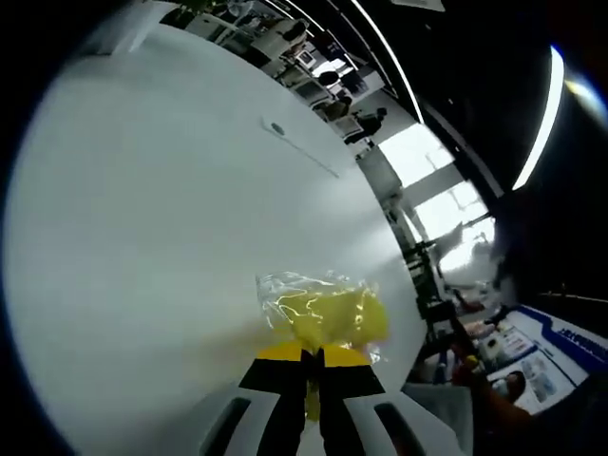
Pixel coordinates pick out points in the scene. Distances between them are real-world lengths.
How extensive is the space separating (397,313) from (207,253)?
0.47 meters

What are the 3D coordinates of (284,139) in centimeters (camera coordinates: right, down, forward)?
(-6.5, -23.6, 39.5)

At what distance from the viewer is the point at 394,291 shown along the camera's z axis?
0.53m

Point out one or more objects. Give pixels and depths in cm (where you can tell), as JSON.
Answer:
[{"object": "clear plastic bag", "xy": [333, 317]}, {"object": "white table", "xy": [162, 247], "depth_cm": 12.2}]

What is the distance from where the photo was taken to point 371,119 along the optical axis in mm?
2688

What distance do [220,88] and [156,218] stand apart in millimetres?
342

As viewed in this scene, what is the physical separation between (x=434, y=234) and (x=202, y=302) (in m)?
4.63

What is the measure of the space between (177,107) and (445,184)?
4936mm

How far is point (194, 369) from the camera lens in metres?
0.10

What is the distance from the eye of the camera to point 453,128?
2863mm

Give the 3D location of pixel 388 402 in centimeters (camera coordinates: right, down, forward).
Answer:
(2.5, 5.3, 5.0)

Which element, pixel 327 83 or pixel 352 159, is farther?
pixel 327 83

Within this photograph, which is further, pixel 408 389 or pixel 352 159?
pixel 352 159

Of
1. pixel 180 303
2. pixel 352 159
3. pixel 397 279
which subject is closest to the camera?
pixel 180 303

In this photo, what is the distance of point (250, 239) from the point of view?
20.3 cm

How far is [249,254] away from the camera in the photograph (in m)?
0.19

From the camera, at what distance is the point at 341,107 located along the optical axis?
2491 millimetres

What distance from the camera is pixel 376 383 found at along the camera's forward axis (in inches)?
2.49
